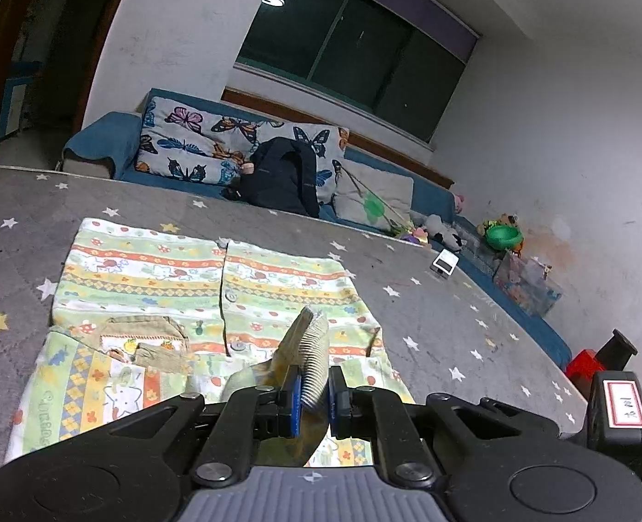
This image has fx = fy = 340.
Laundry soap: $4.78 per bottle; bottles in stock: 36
> Of the two, the blue sofa near [129, 150] and the spot near [284, 177], which is closest to the camera?
the blue sofa
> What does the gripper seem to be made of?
Plastic
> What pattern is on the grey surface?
It has a pattern of scattered stars, mostly white.
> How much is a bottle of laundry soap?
$4.78 per bottle
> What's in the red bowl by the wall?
The bowl is green, not red.
